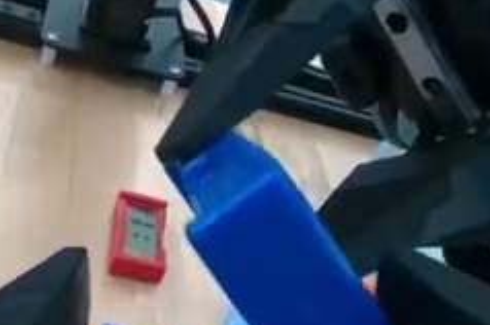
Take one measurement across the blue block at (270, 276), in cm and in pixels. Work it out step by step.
True size ≈ 1.6 cm
Opposite edges: (233, 302), (328, 237)
Apparent size = √((328 − 233)² + (302 − 237)²) = 115 px
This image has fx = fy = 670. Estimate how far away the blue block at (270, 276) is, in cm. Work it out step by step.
Distance from the camera = focal length × true size / apparent size = 670 × 1.6 / 115 = 9.3 cm
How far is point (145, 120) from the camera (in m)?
0.549
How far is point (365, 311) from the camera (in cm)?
9.3
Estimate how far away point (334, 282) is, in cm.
9.2
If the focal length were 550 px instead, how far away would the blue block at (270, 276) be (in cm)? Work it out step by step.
Distance from the camera = focal length × true size / apparent size = 550 × 1.6 / 115 = 7.7 cm
